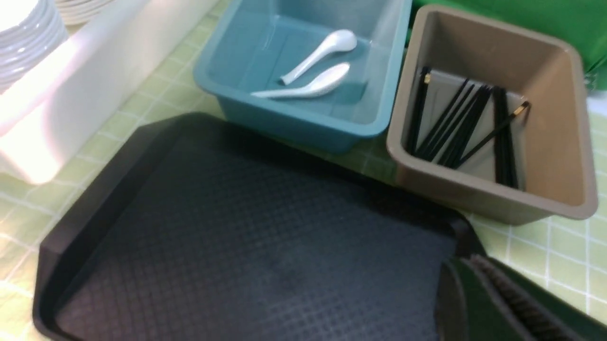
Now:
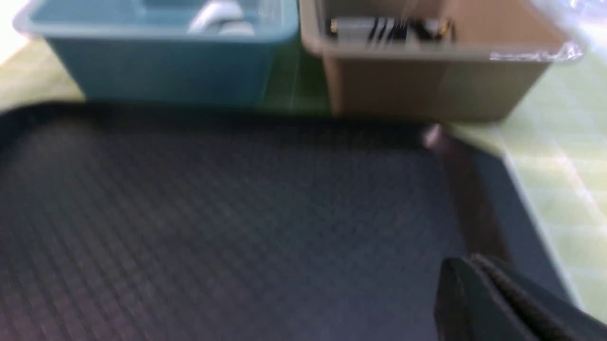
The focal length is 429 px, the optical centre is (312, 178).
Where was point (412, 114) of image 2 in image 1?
[451, 203]
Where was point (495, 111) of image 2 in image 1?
[515, 219]
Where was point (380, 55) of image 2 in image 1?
[434, 174]
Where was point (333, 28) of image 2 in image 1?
[424, 81]
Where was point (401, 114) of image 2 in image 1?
[443, 201]
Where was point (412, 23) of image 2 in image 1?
[496, 92]
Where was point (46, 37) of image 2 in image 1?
[215, 95]
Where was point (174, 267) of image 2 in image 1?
[262, 280]
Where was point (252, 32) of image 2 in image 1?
[352, 127]
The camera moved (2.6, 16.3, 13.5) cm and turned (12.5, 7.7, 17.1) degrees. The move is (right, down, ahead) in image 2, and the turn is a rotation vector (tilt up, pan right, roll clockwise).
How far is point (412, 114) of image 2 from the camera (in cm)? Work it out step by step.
Match in image 1: (451, 203)
Lens distortion: small
With the camera's turn undone = (451, 203) rotated by (-12.5, -7.7, -17.1) degrees = (408, 262)
Disparity in y = 262 - 114 = 148 px
Pixels from centre = 262 - 178 = 84 px
Depth = (focal length × move down - pixels from centre × move ahead) / disparity = (429 × 16.3 - 84 × 13.5) / 148 = (6992.7 - 1134) / 148 = 5858.7 / 148 = 39.6 cm
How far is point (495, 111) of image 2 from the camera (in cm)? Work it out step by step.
Match in image 1: (515, 219)
Lens distortion: small
With the camera's turn undone = (515, 219) rotated by (-12.5, -7.7, -17.1) degrees = (470, 258)
Disparity in y = 258 - 111 = 147 px
Pixels from centre = 258 - 178 = 80 px
Depth = (focal length × move down - pixels from centre × move ahead) / disparity = (429 × 16.3 - 80 × 13.5) / 147 = (6992.7 - 1080) / 147 = 5912.7 / 147 = 40.2 cm
